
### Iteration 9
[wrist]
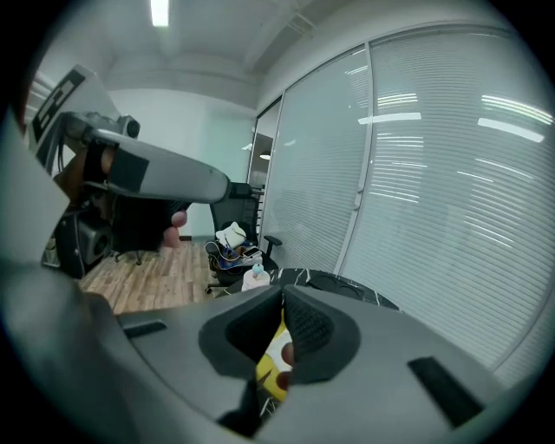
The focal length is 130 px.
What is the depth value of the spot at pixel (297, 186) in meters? Roughly 1.08 meters.
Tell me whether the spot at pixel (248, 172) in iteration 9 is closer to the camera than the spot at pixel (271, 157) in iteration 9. No.

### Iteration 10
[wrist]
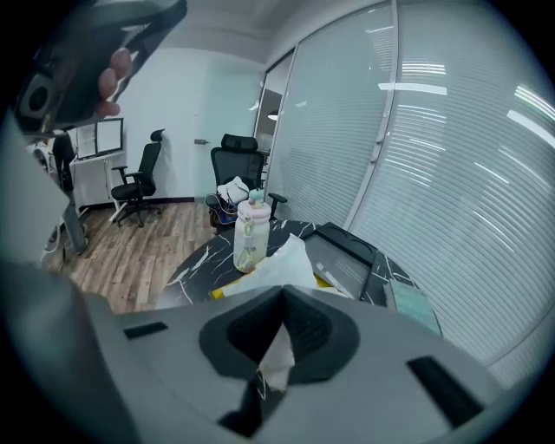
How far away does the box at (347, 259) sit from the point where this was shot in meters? Roughly 0.33 meters.
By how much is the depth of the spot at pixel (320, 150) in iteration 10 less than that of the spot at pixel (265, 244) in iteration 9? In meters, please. 0.72 meters.
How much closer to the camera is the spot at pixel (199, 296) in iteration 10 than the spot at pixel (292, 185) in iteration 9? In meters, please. 0.90 meters.
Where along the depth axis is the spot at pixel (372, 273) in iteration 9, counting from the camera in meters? Roughly 0.56 meters.
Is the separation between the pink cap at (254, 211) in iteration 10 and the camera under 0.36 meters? Yes.
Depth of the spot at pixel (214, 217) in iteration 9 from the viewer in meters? Roughly 1.20 meters.
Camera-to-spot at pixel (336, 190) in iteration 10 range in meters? Roughly 0.73 meters.
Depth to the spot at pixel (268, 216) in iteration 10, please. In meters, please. Roughly 0.26 meters.
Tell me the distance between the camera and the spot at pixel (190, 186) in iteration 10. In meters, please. Roughly 1.90 meters.
